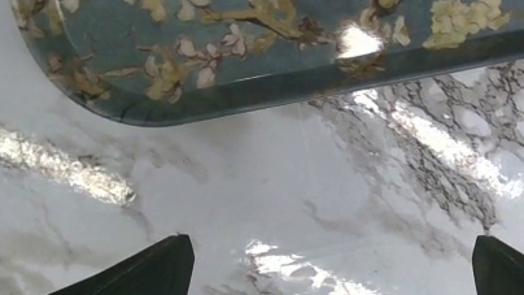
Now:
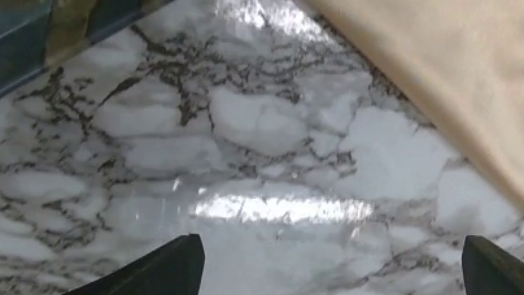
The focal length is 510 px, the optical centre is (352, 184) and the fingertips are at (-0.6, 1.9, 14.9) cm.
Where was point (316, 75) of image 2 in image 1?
out of view
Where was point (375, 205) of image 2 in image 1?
out of view
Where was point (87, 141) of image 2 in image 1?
[505, 106]
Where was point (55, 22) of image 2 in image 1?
out of view
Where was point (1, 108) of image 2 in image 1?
[481, 69]
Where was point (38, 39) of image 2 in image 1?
out of view
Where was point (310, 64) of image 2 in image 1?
out of view
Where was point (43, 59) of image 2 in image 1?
out of view
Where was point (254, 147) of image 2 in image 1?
out of view
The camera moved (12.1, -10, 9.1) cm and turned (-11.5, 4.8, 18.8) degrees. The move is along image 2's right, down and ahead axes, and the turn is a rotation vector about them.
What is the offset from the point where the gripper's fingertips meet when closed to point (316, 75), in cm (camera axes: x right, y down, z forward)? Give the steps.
Same point in image 1: out of view, so can't triangulate
Depth ≈ 19.8 cm
Right of the camera = (x - centre x) · depth / focal length = (316 - 352) · 19.8 / 510 = -1.4 cm
Down from the camera = (y - centre y) · depth / focal length = (75 - 184) · 19.8 / 510 = -4.2 cm
Offset = (right, down, depth) - fingertips = (-1.4, -4.2, 19.8) - (-0.6, 1.9, 14.9) = (-0.8, -6.1, 4.9) cm
Between the fingers? no
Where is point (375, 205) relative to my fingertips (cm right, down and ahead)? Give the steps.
Same point in image 1: out of view, so can't triangulate
Depth ≈ 23.3 cm
Right of the camera = (x - centre x) · depth / focal length = (375 - 352) · 23.3 / 510 = 1.1 cm
Down from the camera = (y - centre y) · depth / focal length = (205 - 184) · 23.3 / 510 = 1.0 cm
Offset = (right, down, depth) - fingertips = (1.1, 1.0, 23.3) - (-0.6, 1.9, 14.9) = (1.7, -0.9, 8.4) cm
Between the fingers? no
